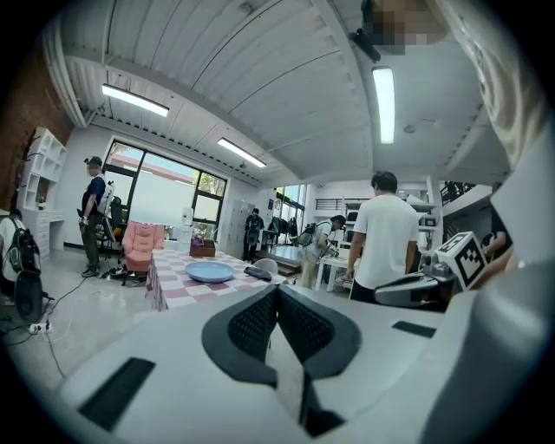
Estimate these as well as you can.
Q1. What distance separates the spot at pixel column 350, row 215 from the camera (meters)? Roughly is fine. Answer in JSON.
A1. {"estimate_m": 2.6}

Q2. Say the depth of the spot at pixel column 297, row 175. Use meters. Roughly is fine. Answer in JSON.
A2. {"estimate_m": 3.6}

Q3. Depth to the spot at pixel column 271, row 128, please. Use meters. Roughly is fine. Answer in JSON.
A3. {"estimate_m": 2.1}

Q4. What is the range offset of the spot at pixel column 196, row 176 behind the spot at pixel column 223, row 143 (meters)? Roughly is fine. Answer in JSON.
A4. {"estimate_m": 1.4}

